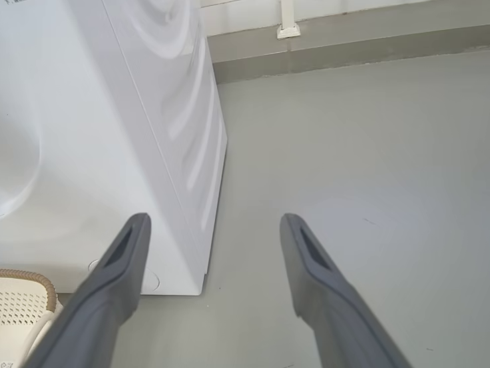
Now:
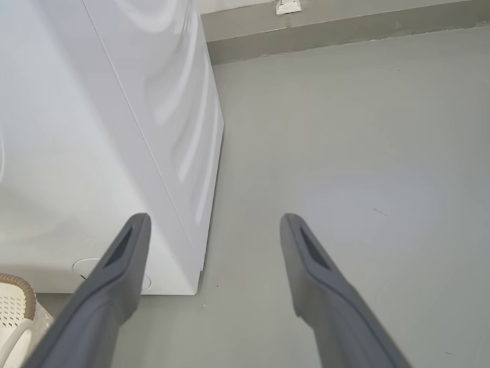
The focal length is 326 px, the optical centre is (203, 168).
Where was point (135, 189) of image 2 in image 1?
[151, 195]
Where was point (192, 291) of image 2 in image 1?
[197, 291]
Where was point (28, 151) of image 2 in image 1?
[62, 159]
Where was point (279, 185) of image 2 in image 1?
[278, 196]
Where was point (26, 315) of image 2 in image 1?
[47, 312]
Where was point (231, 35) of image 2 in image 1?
[235, 56]
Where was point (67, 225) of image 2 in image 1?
[88, 226]
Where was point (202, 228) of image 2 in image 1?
[206, 234]
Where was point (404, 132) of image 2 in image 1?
[395, 149]
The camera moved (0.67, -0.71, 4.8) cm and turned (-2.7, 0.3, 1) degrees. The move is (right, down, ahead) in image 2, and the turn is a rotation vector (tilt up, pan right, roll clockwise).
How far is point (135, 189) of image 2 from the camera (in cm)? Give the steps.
Match in image 1: (151, 195)
Lens distortion: small
Without the rotation = (151, 195) rotated by (2.7, -0.3, -1) degrees = (150, 181)
Shift in x = 150 - 135 = 15 px
Pixels from centre = 150 - 203 = -53 px
Depth = (focal length * move right - pixels from centre * move ahead) / shift = (326 * 0.67 - (-53) * 4.8) / 15 = (218.42 - (-254.4)) / 15 = 472.82 / 15 = 31.5 cm
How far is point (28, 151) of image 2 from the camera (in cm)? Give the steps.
Match in image 1: (62, 159)
Lens distortion: small
Without the rotation = (62, 159) rotated by (2.7, -0.3, -1) degrees = (59, 146)
Shift in x = 59 - 28 = 31 px
Pixels from centre = 59 - 203 = -144 px
Depth = (focal length * move right - pixels from centre * move ahead) / shift = (326 * 0.67 - (-144) * 4.8) / 31 = (218.42 - (-691.2)) / 31 = 909.62 / 31 = 29.3 cm
